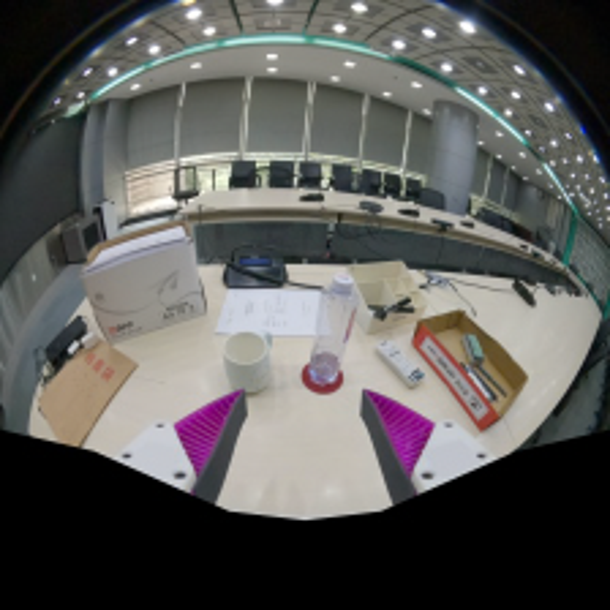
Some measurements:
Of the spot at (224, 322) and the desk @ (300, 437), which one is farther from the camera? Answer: The spot at (224, 322)
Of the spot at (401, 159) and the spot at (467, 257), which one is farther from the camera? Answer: The spot at (401, 159)
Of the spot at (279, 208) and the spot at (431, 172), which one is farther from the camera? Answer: The spot at (431, 172)
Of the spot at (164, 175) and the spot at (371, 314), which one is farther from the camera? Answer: The spot at (164, 175)
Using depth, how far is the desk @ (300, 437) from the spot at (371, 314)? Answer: 0.34m
